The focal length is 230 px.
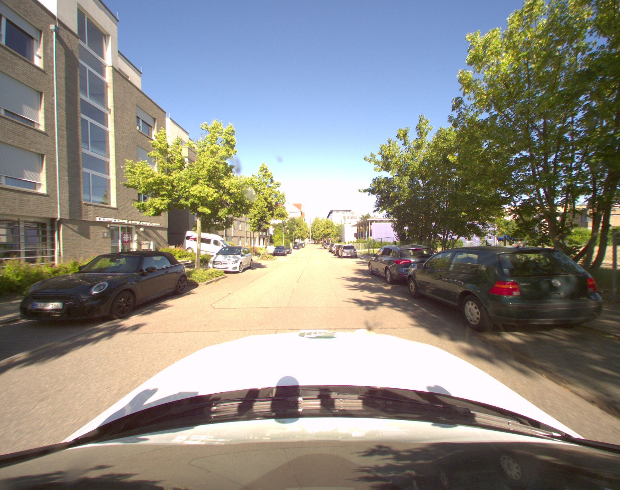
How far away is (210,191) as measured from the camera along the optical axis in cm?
915

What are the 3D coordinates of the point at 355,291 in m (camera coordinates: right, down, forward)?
(1.34, 1.55, 7.60)

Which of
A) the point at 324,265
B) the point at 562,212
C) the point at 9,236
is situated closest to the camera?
the point at 562,212

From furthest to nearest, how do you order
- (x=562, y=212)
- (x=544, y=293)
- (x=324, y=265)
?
(x=324, y=265) → (x=562, y=212) → (x=544, y=293)

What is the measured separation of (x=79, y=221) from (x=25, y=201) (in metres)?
2.40

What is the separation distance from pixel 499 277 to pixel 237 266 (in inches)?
477

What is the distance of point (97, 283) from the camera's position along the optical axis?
4947 mm

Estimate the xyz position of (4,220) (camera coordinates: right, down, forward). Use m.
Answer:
(-12.96, -0.94, 9.71)

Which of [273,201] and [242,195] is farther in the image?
[273,201]

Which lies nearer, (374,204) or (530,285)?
(530,285)

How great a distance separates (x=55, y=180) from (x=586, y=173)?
20451mm

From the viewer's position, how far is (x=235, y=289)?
852 cm

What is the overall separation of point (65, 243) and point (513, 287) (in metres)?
17.6

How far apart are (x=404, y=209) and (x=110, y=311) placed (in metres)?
15.2

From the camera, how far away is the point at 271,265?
19.0m

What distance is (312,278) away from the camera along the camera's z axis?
10.6 m

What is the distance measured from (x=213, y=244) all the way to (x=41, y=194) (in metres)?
13.3

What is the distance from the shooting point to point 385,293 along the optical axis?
733cm

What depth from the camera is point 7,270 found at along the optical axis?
683cm

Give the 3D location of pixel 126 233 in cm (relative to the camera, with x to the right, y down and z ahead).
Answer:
(-1280, -66, 1584)

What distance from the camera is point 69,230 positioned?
11918 millimetres

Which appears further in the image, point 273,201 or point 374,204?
point 273,201

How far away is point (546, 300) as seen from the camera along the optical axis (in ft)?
11.2
